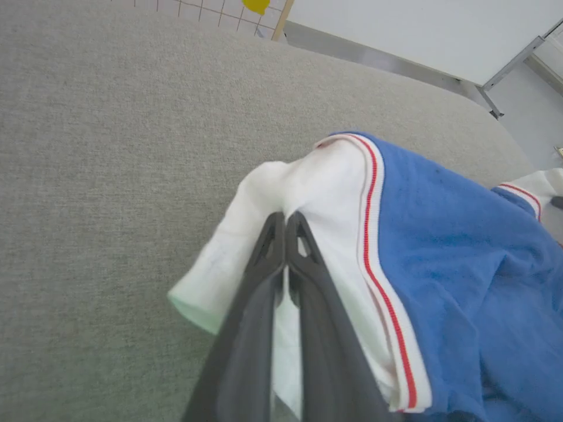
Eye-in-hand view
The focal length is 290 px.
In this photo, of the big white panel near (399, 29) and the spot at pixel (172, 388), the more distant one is the big white panel near (399, 29).
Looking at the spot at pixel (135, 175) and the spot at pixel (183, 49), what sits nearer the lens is the spot at pixel (135, 175).
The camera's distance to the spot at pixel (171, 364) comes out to 12.0cm.
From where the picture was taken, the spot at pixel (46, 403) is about 9.8cm away.
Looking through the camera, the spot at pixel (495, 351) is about 16.1cm away.
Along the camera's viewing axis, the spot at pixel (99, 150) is 14.6cm out.
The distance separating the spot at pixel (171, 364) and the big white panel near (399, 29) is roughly 124.6cm.
